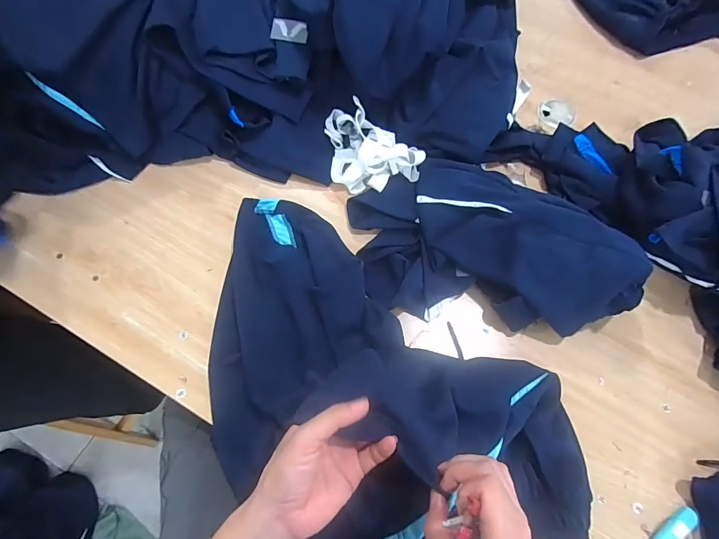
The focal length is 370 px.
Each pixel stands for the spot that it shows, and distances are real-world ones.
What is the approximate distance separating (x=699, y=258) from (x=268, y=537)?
0.564 m

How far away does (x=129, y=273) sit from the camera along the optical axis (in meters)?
0.529

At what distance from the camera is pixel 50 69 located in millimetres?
497

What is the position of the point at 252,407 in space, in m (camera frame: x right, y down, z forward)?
(-0.126, 0.164, 0.438)

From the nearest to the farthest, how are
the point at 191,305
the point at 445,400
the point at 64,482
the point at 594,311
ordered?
the point at 445,400, the point at 594,311, the point at 191,305, the point at 64,482

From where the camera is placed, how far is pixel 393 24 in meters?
0.477

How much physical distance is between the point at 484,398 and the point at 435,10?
1.550ft

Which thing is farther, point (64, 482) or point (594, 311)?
point (64, 482)

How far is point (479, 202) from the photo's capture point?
0.504m

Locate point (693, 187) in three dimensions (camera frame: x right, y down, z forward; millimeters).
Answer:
(421, -102, 458)

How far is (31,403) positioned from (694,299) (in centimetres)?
98.1

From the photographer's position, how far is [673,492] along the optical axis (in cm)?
41.9

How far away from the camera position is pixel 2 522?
97.3cm

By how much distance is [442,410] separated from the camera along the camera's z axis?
15.39 inches

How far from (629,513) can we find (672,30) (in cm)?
81.2

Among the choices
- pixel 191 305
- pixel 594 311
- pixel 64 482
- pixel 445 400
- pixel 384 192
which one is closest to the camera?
pixel 445 400

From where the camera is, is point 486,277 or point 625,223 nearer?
point 486,277

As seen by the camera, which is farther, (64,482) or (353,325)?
(64,482)

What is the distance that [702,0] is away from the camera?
670 mm

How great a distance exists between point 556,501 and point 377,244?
0.380 m

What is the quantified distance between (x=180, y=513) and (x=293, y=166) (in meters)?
0.484

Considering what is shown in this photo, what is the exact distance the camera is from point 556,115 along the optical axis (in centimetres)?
63.1

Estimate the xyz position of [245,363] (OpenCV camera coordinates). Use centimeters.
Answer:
(-13.9, 11.7, 45.8)
